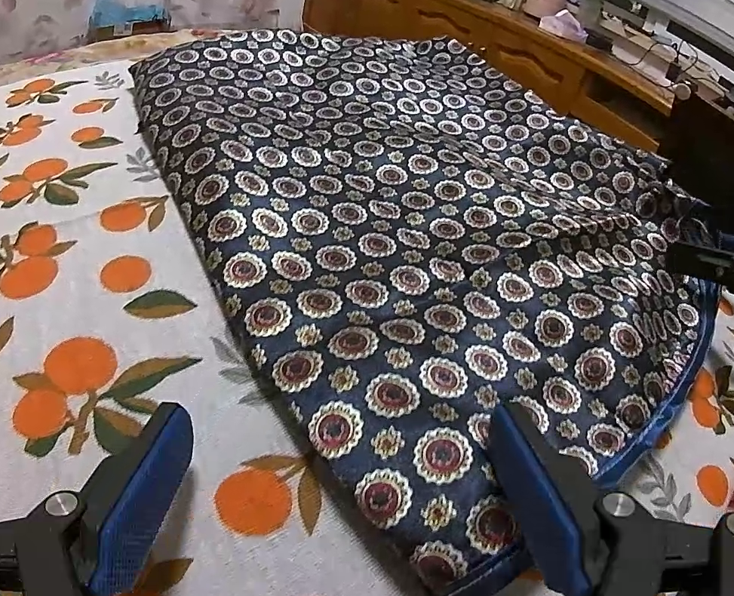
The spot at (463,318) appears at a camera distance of 0.166m.
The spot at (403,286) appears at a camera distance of 0.173m.
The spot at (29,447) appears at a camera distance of 0.106m.
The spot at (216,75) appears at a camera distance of 0.250m.
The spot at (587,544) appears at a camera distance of 0.067m.
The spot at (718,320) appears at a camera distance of 0.245m.
